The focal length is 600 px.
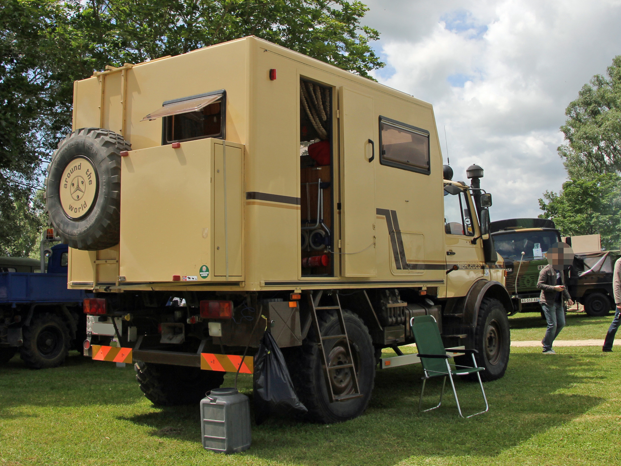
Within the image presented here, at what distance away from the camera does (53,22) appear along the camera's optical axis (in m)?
14.4

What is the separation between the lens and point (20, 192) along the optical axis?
18.5 meters

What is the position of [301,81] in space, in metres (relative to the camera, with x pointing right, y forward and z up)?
(-0.09, 6.04, 1.54)

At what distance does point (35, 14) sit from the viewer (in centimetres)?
1331

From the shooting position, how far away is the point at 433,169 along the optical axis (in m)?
7.71

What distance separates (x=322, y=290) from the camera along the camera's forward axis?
5871 millimetres

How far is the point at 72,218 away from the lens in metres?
5.71

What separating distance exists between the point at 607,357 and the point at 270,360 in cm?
712

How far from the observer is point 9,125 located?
11.9 m

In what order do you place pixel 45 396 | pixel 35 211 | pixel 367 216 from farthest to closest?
pixel 35 211, pixel 45 396, pixel 367 216

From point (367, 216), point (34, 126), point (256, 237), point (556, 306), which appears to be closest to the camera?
point (256, 237)

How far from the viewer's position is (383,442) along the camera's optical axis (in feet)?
16.9

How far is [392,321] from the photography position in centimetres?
684

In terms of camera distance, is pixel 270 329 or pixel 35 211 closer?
pixel 270 329

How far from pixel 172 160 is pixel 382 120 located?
8.95 ft

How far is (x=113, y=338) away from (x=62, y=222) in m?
1.35

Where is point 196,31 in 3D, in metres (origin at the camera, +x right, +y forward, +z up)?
(-2.57, 13.46, 4.55)

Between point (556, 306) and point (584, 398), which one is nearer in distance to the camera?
point (584, 398)

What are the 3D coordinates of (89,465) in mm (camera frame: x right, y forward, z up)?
(-1710, 4618, -1805)

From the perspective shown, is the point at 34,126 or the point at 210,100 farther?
the point at 34,126

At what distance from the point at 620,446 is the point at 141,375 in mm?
4780

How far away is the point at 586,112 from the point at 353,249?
4101 centimetres

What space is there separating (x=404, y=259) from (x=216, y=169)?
291 centimetres
